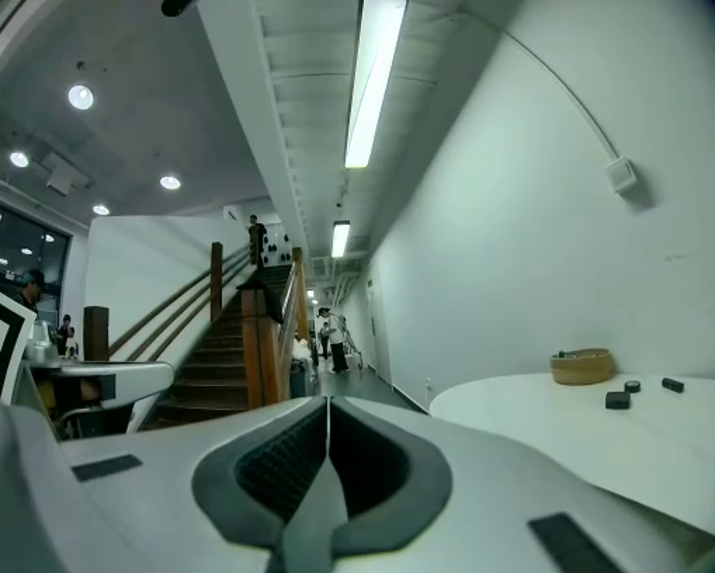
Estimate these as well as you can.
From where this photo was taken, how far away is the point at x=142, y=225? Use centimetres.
~153.8 centimetres.
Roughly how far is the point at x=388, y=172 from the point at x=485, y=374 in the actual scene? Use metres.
~2.071 metres.
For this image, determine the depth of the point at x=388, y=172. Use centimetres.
~216.8 centimetres.
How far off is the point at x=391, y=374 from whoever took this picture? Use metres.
~3.150 metres.
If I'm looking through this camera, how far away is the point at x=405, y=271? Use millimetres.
~2352 millimetres.
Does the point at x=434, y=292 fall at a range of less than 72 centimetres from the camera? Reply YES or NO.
NO.
